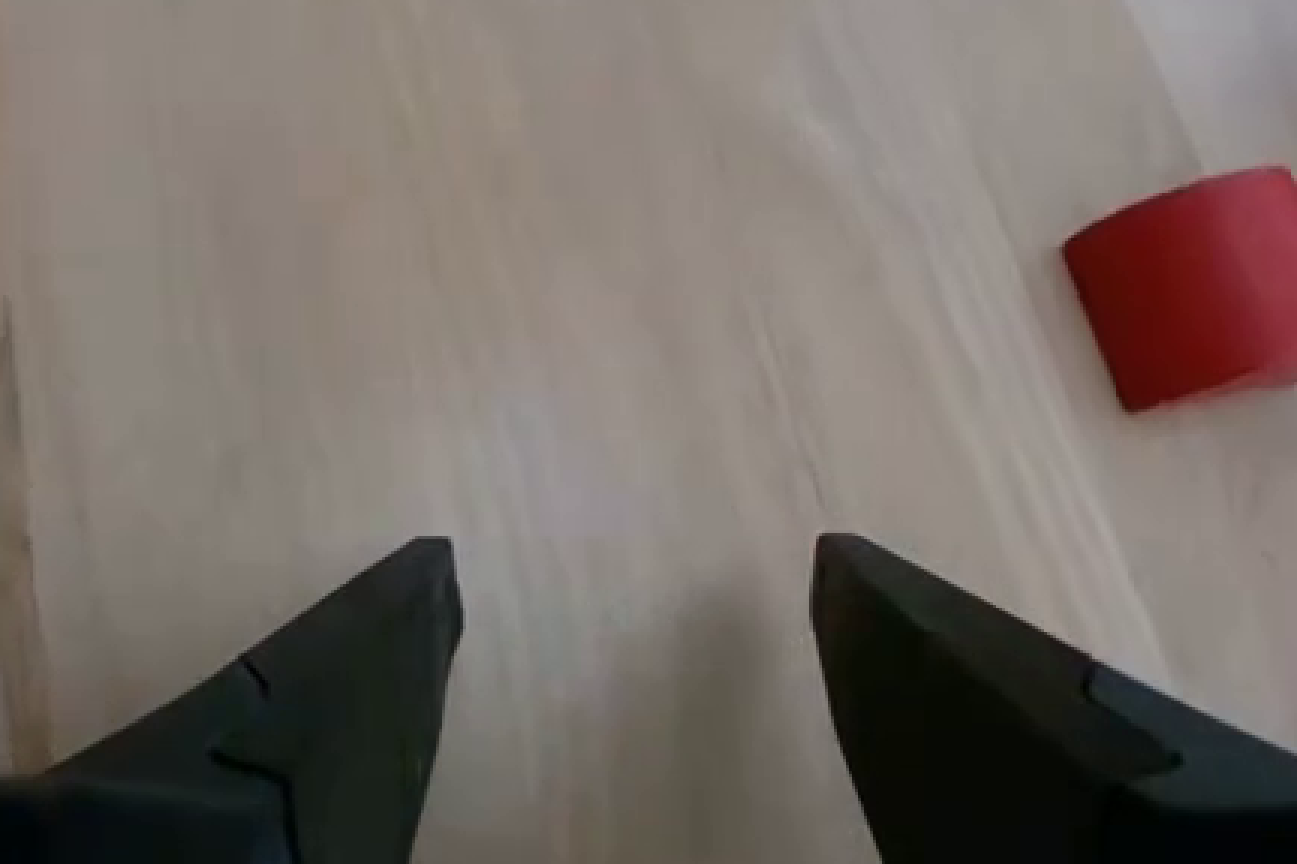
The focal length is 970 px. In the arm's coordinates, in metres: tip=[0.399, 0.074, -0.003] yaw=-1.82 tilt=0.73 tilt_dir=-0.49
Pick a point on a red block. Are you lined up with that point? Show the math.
Red block: at (1217, 287)
Spot straight below the gripper: (620, 583)
Offset right in the picture ≈ 0.087 m
Offset up in the picture ≈ 0.043 m
Picture right, in the arm's axes = (cos(yaw), sin(yaw)) = (cos(-1.82), sin(-1.82)) = (-0.247, -0.969)
Picture up, in the arm's axes = (-sin(yaw), cos(yaw)) = (0.969, -0.247)
Move = offset right × picture right + offset up × picture up = 0.087 × (-0.247, -0.969) + 0.043 × (0.969, -0.247) = (0.020, -0.095) m
New position = tip + move = (0.399, 0.074) + (0.020, -0.095) = (0.419, -0.021) m
Distance to move = √(0.020² + (-0.095)²) = 0.097 m
Lined up (within 0.02 m)? 0.097 ≥ 0.02, so no
